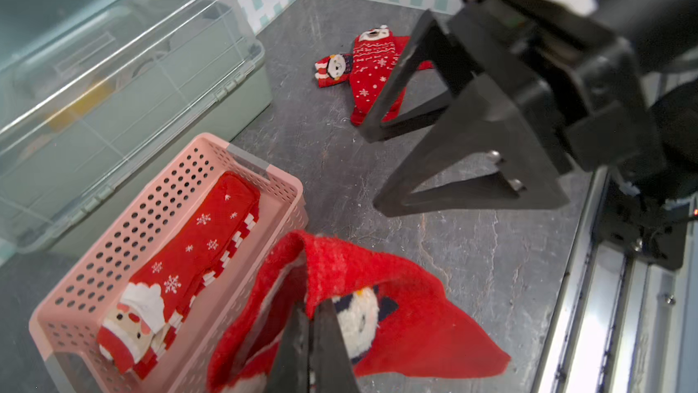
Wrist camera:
[request] Trimming one side off the image so that the Santa sock @ (140, 325) stays in, which side goes, the left or right?
[reply] Right
[request] Someone facing the camera is told to glance toward the pink perforated basket @ (66, 318). With 12 o'clock straight ahead, should they glance nearer 9 o'clock or 3 o'clock?
[reply] 3 o'clock
[request] If the gripper is at the image centre, which way, right or left, must it move in the image to get away from the Santa sock @ (140, 325)?
[reply] Right
[request] Plotting raw top-origin pixel (x, y) centers on a standard y-up chart, which point sits nearer the chart's bottom, the red snowflake sock @ (365, 67) or the Santa sock @ (140, 325)?
[reply] The red snowflake sock
